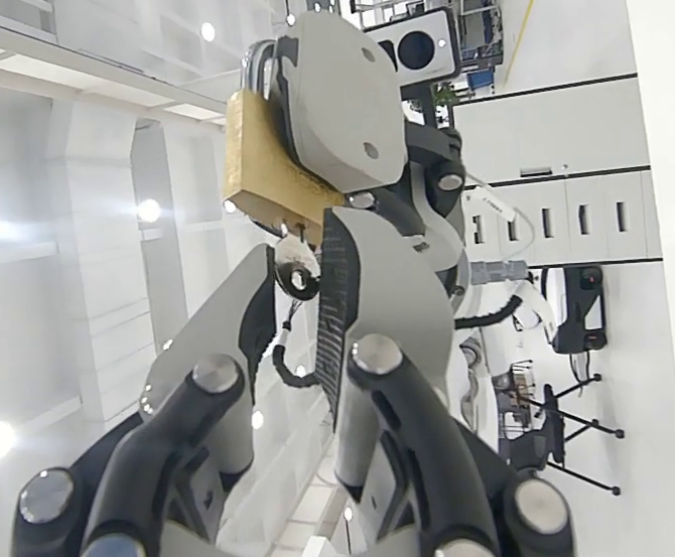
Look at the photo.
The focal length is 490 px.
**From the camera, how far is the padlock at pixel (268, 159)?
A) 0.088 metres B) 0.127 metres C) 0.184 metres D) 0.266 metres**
B

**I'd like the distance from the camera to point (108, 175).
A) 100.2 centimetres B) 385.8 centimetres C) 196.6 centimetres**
B

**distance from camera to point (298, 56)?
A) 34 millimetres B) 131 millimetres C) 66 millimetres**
B

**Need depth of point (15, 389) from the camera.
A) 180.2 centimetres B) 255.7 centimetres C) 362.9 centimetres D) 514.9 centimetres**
C

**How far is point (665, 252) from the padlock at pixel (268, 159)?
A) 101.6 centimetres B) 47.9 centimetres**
B

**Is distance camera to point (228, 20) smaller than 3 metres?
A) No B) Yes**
A

